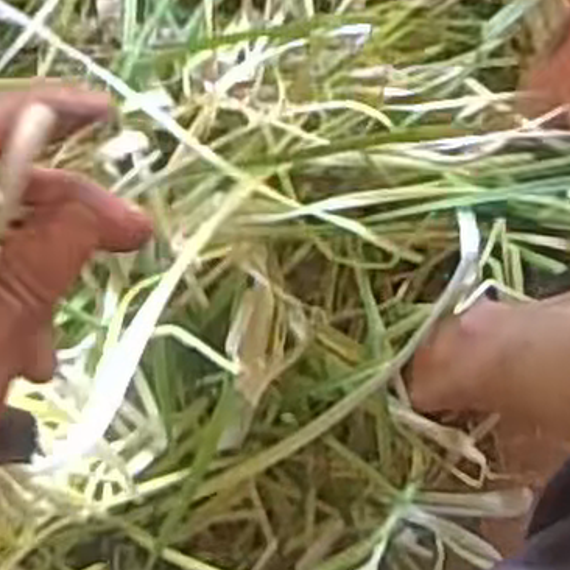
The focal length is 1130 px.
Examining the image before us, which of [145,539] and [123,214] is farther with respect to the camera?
[145,539]

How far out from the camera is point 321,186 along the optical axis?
0.703 m

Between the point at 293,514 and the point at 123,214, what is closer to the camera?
the point at 123,214

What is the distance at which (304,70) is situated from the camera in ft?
2.299

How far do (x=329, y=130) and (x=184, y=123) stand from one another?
0.088 metres

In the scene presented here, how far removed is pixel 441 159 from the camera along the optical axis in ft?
2.310

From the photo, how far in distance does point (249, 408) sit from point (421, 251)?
0.147 meters

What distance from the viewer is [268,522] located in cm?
75.8

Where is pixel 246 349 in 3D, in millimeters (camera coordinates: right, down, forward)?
(-23, 39, 685)

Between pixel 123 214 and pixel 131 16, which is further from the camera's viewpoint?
pixel 131 16

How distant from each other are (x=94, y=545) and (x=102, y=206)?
0.525 metres

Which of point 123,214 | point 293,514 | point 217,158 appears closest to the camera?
point 123,214

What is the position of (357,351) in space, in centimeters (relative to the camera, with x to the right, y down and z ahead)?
(4.5, 4.1, 70.6)

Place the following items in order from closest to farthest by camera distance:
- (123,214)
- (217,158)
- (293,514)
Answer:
(123,214) → (217,158) → (293,514)

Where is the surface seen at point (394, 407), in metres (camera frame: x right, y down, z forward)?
(0.067, 0.075, 0.693)

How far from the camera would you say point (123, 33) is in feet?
2.328

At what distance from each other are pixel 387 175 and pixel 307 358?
12.3 centimetres

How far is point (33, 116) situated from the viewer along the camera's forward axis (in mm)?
254

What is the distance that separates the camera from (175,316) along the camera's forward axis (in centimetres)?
68.1

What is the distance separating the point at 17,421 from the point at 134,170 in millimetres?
381

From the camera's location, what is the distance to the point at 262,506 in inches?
29.97

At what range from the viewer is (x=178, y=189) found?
0.680 m
